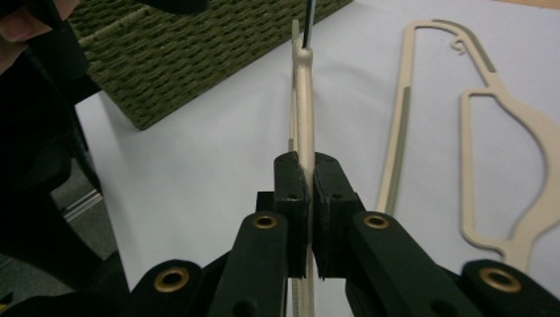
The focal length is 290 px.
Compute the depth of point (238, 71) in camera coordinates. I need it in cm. Roughly 39.5 cm.
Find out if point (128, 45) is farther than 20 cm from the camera Yes.
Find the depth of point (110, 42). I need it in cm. Roughly 29.9 cm.
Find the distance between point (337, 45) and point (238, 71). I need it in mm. Roughly 137 mm.
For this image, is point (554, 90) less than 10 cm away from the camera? No.
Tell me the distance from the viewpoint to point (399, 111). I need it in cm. Roughly 26.8 cm.
